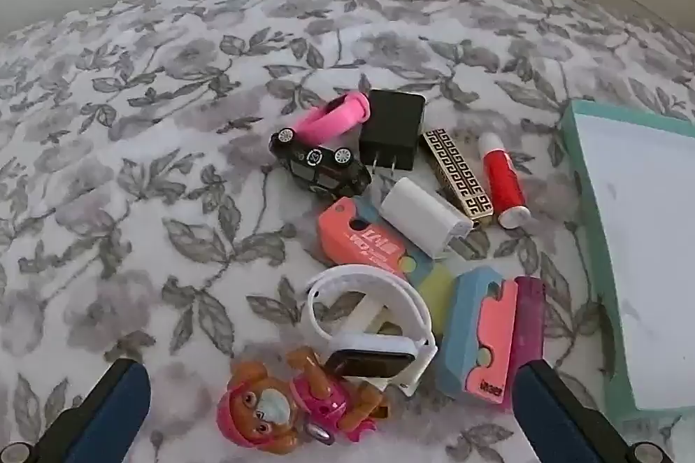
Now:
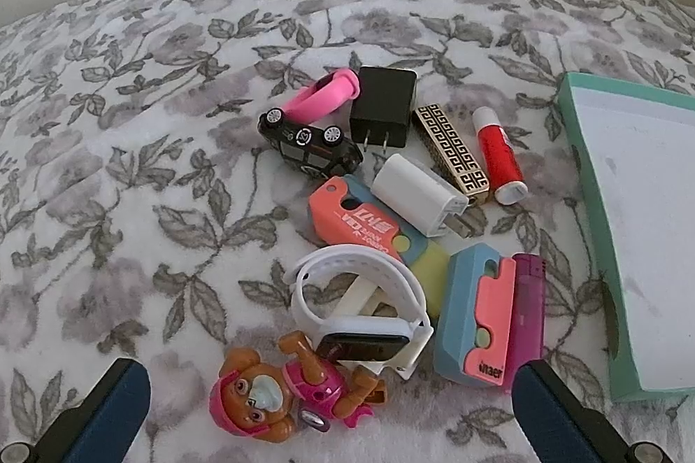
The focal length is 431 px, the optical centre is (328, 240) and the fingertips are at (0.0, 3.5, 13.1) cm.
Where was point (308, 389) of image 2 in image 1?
[314, 403]
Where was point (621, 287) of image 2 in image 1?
[618, 310]
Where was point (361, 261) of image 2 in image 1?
[368, 281]
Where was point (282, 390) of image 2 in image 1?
[290, 404]
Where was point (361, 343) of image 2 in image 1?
[367, 360]
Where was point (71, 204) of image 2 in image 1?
[80, 213]
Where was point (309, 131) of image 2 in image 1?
[320, 152]
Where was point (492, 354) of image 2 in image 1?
[493, 373]
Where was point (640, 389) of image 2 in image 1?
[635, 408]
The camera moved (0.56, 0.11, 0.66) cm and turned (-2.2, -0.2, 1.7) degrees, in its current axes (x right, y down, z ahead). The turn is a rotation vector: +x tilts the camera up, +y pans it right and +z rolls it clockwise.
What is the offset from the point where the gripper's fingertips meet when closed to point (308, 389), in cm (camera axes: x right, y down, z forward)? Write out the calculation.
Match in image 1: (314, 403)
Lens distortion: too large to triangulate
Depth by eye ≈ 18.7 cm
Right of the camera ≈ -0.9 cm
Down from the camera ≈ 6.8 cm
Offset = (right, down, depth) - fingertips = (-0.9, 6.8, 18.7) - (0.0, 3.5, 13.1) = (-0.9, 3.3, 5.6) cm
If I closed now, would that point be between the fingertips? no
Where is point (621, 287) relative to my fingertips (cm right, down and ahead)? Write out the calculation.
Match in image 1: (618, 310)
Lens distortion: too large to triangulate
Depth by eye ≈ 18.6 cm
Right of the camera ≈ 15.3 cm
Down from the camera ≈ 2.5 cm
Offset = (right, down, depth) - fingertips = (15.3, 2.5, 18.6) - (0.0, 3.5, 13.1) = (15.3, -1.0, 5.5) cm
If I closed now, would that point be between the fingertips? no
